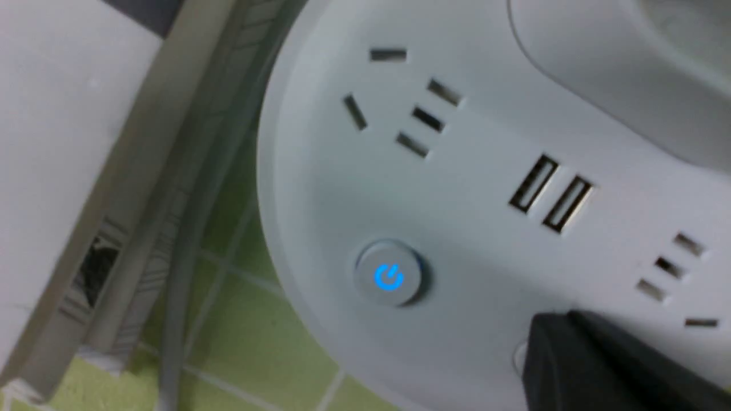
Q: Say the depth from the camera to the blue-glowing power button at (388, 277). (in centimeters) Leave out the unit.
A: 12.0
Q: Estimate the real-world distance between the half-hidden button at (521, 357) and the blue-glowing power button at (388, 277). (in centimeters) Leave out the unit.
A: 3.8
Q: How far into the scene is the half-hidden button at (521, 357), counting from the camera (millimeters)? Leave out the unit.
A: 125
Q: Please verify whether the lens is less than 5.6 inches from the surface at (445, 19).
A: Yes
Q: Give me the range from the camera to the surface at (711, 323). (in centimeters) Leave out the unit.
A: 12.0
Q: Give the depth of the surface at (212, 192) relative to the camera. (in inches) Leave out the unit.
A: 6.0
